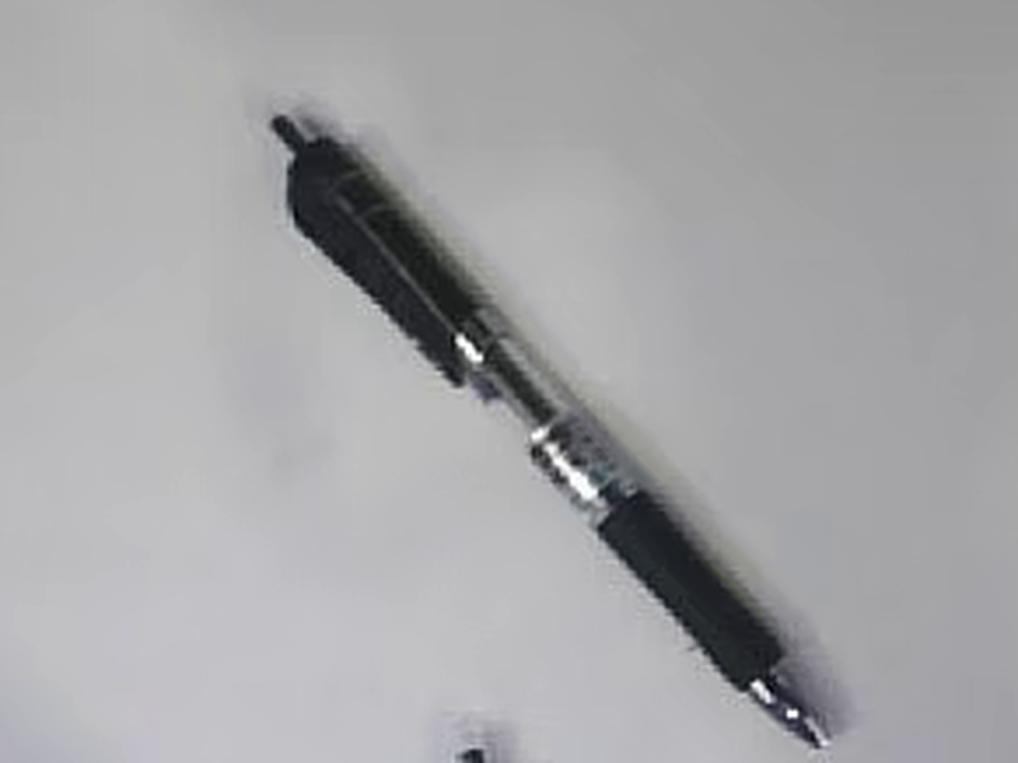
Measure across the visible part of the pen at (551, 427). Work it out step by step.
Actual span ≈ 13.4 cm
Edge pixels: (290, 153), (814, 703)
Apparent span = √((814 - 290)² + (703 - 153)²) = 760 px
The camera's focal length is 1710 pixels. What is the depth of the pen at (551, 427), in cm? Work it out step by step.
Distance = focal length × actual span / apparent span = 1710 × 13.4 / 760 = 30.1 cm
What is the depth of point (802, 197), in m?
0.295
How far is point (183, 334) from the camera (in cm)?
32.2
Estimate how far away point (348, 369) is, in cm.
31.5
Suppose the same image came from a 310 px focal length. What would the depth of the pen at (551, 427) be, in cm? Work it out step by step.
Distance = focal length × actual span / apparent span = 310 × 13.4 / 760 = 5.5 cm
